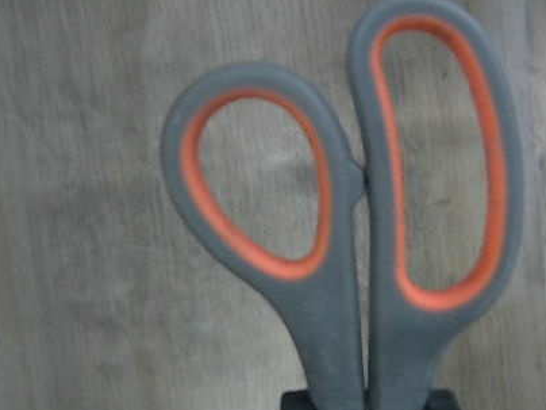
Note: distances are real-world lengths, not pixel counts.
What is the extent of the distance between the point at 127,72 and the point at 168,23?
0.063ft

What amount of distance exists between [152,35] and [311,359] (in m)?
0.109

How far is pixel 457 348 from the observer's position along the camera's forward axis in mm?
210

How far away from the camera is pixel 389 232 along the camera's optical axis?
13.8cm

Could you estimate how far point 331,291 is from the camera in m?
0.140

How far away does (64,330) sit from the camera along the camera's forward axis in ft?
0.667

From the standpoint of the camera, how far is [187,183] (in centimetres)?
14.3

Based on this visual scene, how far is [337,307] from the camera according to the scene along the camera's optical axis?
0.140 metres

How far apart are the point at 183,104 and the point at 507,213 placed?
0.079 metres

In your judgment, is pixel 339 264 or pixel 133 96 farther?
pixel 133 96

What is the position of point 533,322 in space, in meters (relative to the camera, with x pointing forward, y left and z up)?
(0.186, -0.079, -0.036)

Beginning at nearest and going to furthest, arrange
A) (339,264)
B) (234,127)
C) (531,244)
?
(339,264), (531,244), (234,127)

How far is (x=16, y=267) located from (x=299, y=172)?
0.092 metres

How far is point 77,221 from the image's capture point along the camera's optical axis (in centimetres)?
19.9

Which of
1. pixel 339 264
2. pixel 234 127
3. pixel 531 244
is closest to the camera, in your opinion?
pixel 339 264

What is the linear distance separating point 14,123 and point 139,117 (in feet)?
0.122

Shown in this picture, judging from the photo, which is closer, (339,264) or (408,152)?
(339,264)

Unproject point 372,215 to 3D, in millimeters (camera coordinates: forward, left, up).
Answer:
(140, -22, -2)

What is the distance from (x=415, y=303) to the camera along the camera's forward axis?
140mm

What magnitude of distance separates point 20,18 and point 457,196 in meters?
0.145

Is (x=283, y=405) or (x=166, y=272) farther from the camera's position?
(x=166, y=272)

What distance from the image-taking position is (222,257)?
143 millimetres

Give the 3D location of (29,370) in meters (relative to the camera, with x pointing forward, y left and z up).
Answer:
(0.205, 0.077, -0.052)
